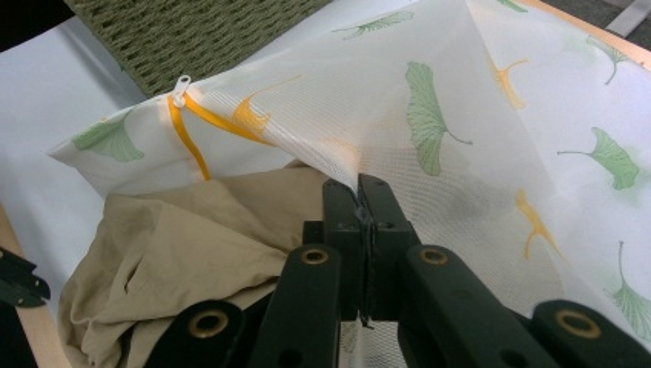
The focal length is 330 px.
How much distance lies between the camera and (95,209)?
0.285 m

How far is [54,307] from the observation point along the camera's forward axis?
25.3 cm

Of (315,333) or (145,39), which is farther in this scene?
(145,39)

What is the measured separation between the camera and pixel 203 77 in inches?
13.09

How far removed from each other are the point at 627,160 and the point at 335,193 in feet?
0.896

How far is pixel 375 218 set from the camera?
0.086 metres

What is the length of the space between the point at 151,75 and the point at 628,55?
0.432 m

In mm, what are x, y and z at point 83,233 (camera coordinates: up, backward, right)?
(-41, -276, -201)

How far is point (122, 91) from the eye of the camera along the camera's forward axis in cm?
34.4

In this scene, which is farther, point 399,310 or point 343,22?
point 343,22

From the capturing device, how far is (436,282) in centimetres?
6.4

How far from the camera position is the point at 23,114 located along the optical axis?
1.111 feet

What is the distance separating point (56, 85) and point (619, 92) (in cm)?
54.3

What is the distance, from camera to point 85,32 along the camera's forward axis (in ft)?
1.268

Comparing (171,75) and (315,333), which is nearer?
(315,333)

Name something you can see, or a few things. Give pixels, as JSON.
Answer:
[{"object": "tan garment", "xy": [177, 236]}, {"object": "laundry bag", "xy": [429, 98]}]

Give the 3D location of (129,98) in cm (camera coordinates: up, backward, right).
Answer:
(8.8, -33.9, -19.9)

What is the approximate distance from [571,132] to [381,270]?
0.274 meters
